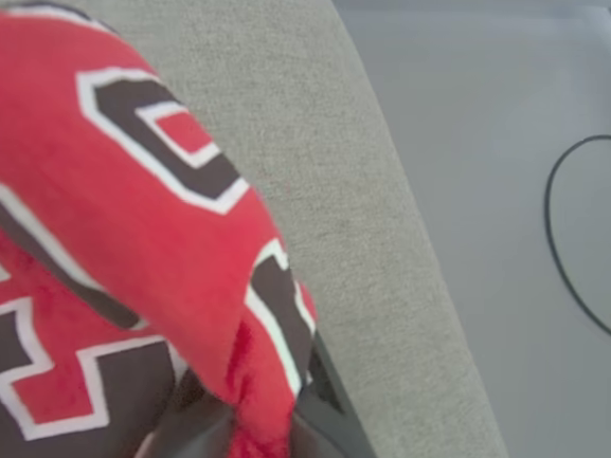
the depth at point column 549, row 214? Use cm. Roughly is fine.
69cm
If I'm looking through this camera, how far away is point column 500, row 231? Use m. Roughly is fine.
0.66m
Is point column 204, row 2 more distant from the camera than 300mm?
no
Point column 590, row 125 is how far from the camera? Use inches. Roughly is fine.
30in
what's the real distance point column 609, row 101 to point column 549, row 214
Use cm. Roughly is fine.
25cm
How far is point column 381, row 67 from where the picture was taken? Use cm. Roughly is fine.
70cm
